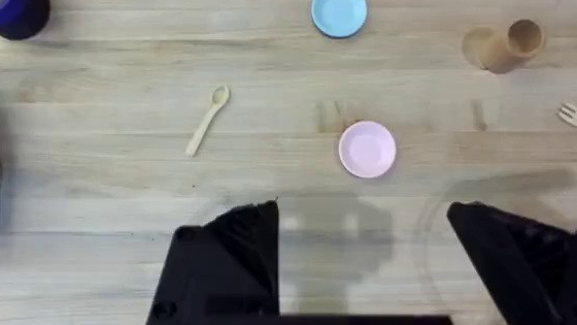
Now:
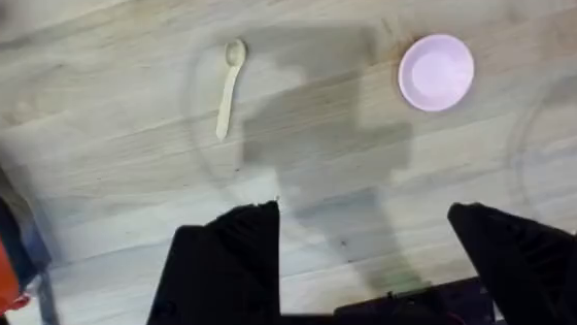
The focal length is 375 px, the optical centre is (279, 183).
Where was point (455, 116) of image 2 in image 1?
[379, 187]
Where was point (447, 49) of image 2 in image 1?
[379, 134]
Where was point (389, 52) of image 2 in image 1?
[336, 126]
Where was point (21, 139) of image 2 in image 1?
[24, 114]
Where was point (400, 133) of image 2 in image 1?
[333, 189]
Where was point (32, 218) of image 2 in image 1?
[0, 181]
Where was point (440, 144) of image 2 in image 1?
[363, 208]
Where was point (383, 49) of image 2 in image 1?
[332, 123]
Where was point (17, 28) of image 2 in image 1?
[63, 35]
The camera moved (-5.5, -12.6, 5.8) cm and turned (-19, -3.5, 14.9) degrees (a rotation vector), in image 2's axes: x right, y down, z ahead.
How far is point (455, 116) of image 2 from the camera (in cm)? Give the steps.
Match in image 1: (379, 187)
Lens distortion: small
Corrected for the turn = (379, 187) rotated by (19, 3.5, -14.9) degrees = (392, 26)
Parallax in y = 26 - 116 = -90 px
Pixels from centre = 26 - 183 = -157 px
Depth = (focal length * move down - pixels from centre * move ahead) / parallax = (375 * (-12.6) - (-157) * 5.8) / (-90) = (-4725 - (-910.6)) / (-90) = -3814.4 / (-90) = 42.4 cm
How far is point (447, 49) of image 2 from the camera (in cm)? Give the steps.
Match in image 1: (379, 134)
Lens distortion: small
Corrected for the turn = (379, 134) rotated by (19, 3.5, -14.9) degrees = (382, -37)
Parallax in y = -37 - 49 = -86 px
Pixels from centre = -37 - 183 = -220 px
Depth = (focal length * move down - pixels from centre * move ahead) / parallax = (375 * (-12.6) - (-220) * 5.8) / (-86) = (-4725 - (-1276)) / (-86) = -3449 / (-86) = 40.1 cm
